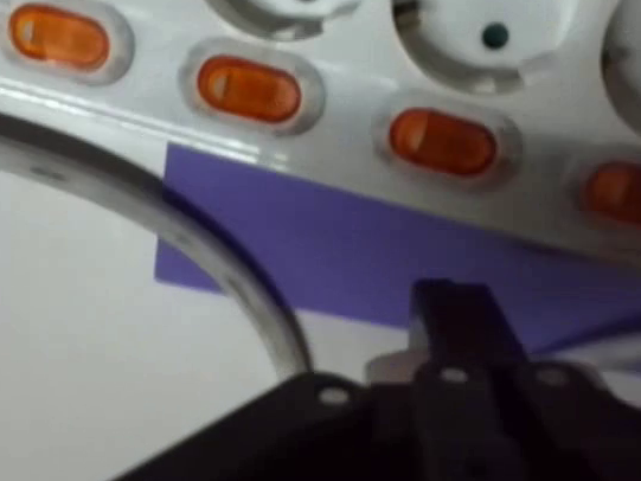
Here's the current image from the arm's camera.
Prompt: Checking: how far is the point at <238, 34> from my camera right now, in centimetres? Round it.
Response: 18 centimetres.

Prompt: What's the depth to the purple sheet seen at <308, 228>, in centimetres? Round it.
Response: 23 centimetres.

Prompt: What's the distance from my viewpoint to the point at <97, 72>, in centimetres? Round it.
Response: 18 centimetres.

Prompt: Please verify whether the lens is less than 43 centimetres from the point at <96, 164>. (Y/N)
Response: Y.

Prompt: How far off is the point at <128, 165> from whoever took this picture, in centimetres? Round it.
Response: 23 centimetres.

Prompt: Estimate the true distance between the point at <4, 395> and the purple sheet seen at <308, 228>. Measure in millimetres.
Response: 107 millimetres.

